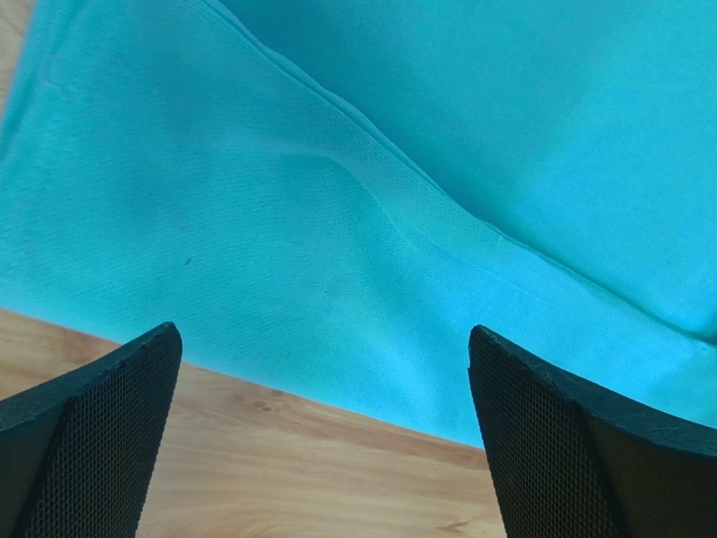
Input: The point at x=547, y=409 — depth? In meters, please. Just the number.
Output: 0.097
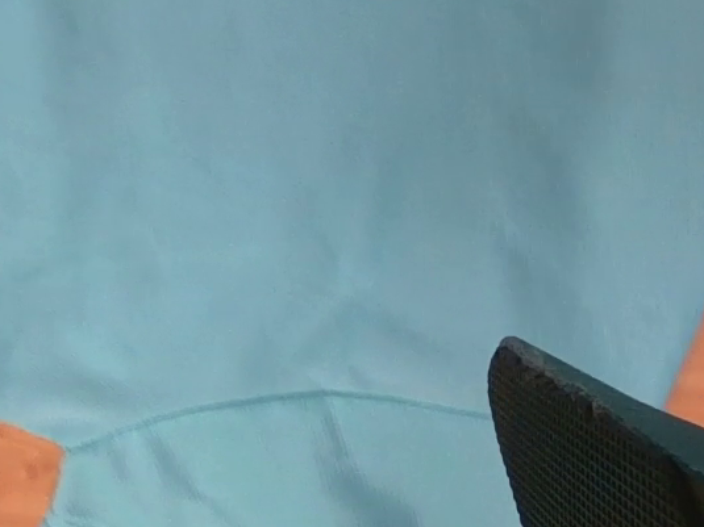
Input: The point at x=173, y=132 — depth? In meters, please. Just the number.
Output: 0.253
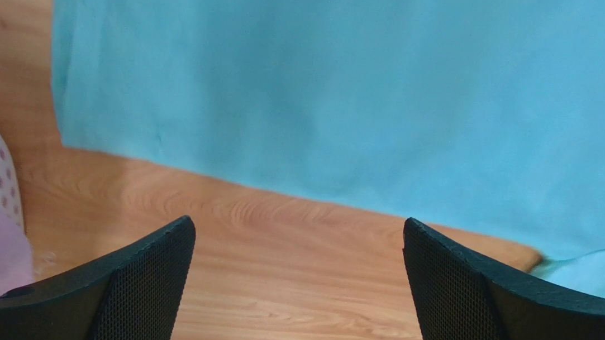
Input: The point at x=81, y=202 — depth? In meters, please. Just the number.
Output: 0.223
